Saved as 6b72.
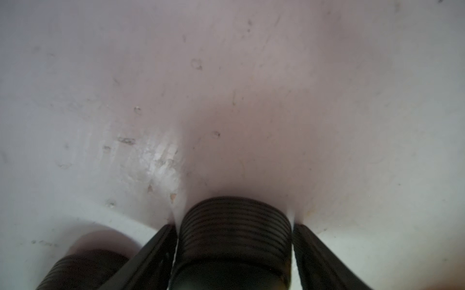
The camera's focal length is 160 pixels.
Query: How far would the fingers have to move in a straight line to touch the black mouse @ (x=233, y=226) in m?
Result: 0.022 m
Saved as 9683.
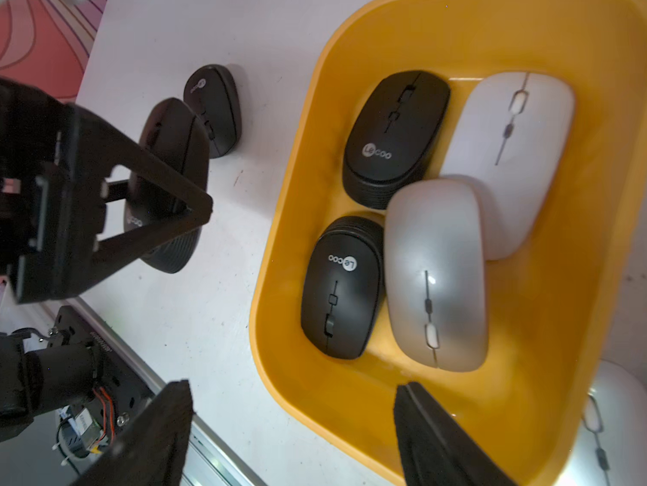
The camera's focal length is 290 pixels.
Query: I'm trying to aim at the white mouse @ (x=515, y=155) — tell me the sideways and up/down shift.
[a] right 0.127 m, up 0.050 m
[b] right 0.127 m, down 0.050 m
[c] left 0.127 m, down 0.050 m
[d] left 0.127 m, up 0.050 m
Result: [a] right 0.127 m, up 0.050 m
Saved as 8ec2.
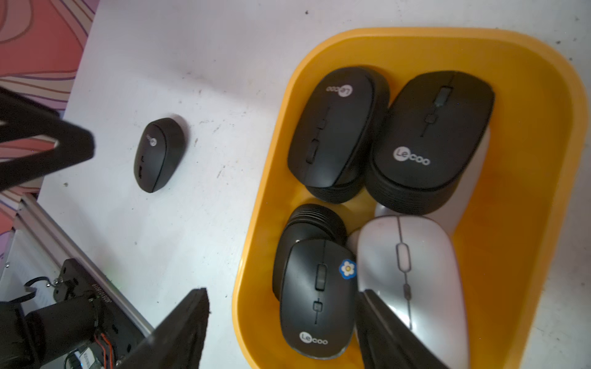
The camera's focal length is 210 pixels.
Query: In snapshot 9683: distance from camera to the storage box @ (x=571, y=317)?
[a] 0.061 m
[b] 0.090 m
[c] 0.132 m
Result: [c] 0.132 m
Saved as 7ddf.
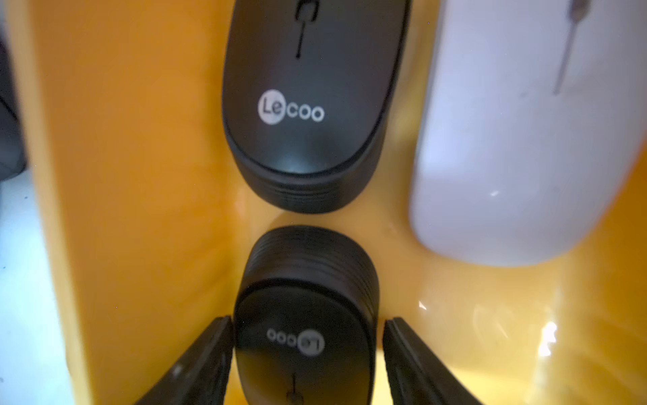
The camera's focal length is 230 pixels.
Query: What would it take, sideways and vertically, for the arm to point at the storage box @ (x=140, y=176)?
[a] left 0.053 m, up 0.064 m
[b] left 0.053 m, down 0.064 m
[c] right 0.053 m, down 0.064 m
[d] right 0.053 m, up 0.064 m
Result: [a] left 0.053 m, up 0.064 m
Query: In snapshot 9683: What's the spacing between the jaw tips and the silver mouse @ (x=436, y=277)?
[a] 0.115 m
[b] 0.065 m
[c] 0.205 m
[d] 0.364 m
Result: [a] 0.115 m
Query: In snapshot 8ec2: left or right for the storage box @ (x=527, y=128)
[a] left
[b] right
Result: [b] right
